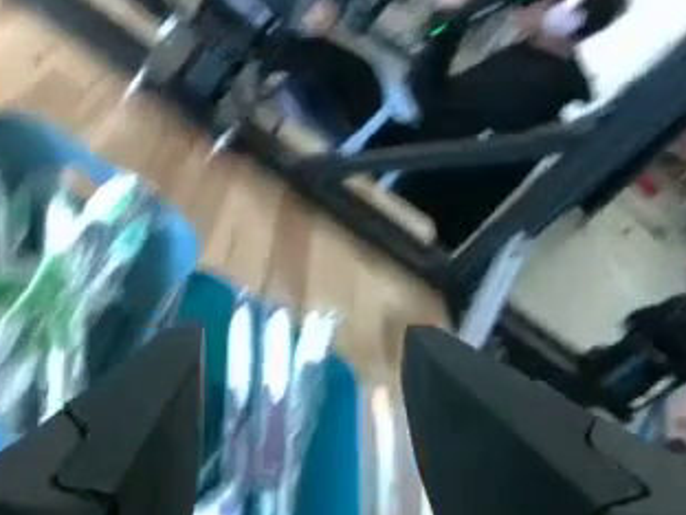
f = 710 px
<question>Between the spot at pixel 460,100 and the spot at pixel 185,207, what's closest to the camera?</question>
<answer>the spot at pixel 185,207</answer>
<question>Depth to the spot at pixel 247,465, please.</question>
<answer>15.0 inches</answer>
<question>Is the spot at pixel 256,232 or the spot at pixel 552,130 the nearer one?</question>
<answer>the spot at pixel 256,232</answer>
<question>Given the spot at pixel 53,298 and the spot at pixel 504,102, return the one closer to the camera.</question>
<answer>the spot at pixel 53,298</answer>
<question>Q: distance between the spot at pixel 247,465 and the spot at pixel 53,298?</question>
<answer>5.3 inches</answer>
<question>How far off is the spot at pixel 185,207 from the spot at pixel 552,130?</question>
<answer>15.6 inches</answer>
<question>How far would I have to move to get from the spot at pixel 504,102 to the spot at pixel 460,100 in a straight line?</question>
<answer>5.1 inches</answer>
